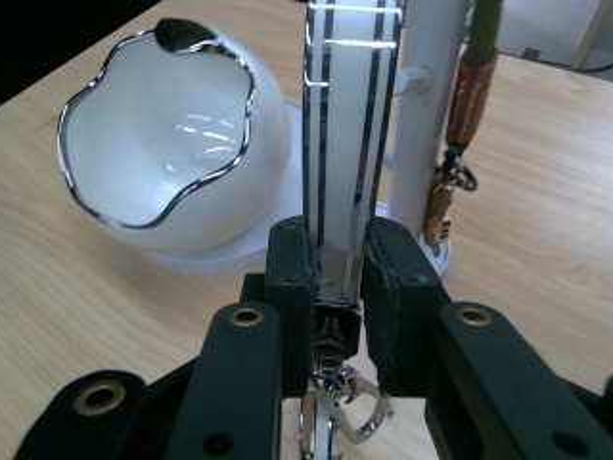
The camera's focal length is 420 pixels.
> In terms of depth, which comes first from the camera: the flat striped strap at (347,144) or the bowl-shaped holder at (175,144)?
flat striped strap
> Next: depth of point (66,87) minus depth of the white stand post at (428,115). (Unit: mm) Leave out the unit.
256
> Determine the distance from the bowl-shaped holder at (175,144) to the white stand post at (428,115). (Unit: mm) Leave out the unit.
183
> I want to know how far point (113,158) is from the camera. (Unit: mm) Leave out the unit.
269
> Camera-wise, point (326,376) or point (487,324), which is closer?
point (487,324)
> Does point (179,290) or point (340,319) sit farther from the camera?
point (179,290)
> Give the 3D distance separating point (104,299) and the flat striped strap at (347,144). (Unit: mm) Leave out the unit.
240
